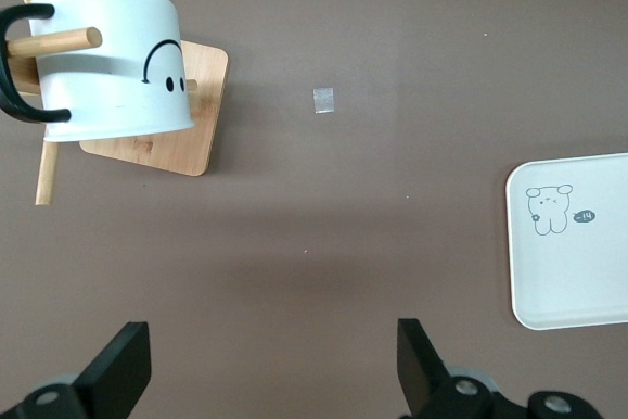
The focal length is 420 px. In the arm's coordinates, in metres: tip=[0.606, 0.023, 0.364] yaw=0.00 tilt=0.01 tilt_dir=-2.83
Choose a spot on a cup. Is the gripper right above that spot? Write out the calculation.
Cup: at (109, 62)
Going straight down, the gripper lands at: (298, 192)
Gap right in the picture ≈ -0.100 m
Gap up in the picture ≈ 0.118 m
Picture right, in the arm's axes = (cos(yaw), sin(yaw)) = (cos(0.00), sin(0.00)) = (1.000, 0.000)
Picture up, in the arm's axes = (-sin(yaw), cos(yaw)) = (0.000, 1.000)
Move = gap right × picture right + gap up × picture up = -0.100 × (1.000, 0.000) + 0.118 × (0.000, 1.000) = (-0.100, 0.118) m
Target = tip + move = (0.606, 0.023) + (-0.100, 0.118) = (0.506, 0.141) m
Length of the move = √((-0.100)² + 0.118²) = 0.155 m
Lined up (within 0.02 m)? 0.155 ≥ 0.02, so no
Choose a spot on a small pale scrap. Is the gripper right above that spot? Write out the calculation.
Small pale scrap: at (324, 100)
Going straight down, the gripper lands at: (298, 192)
Gap right in the picture ≈ 0.034 m
Gap up in the picture ≈ 0.116 m
Picture right, in the arm's axes = (cos(yaw), sin(yaw)) = (cos(0.00), sin(0.00)) = (1.000, 0.000)
Picture up, in the arm's axes = (-sin(yaw), cos(yaw)) = (0.000, 1.000)
Move = gap right × picture right + gap up × picture up = 0.034 × (1.000, 0.000) + 0.116 × (0.000, 1.000) = (0.034, 0.116) m
Target = tip + move = (0.606, 0.023) + (0.034, 0.116) = (0.640, 0.139) m
Length of the move = √(0.034² + 0.116²) = 0.121 m
Lined up (within 0.02 m)? 0.121 ≥ 0.02, so no
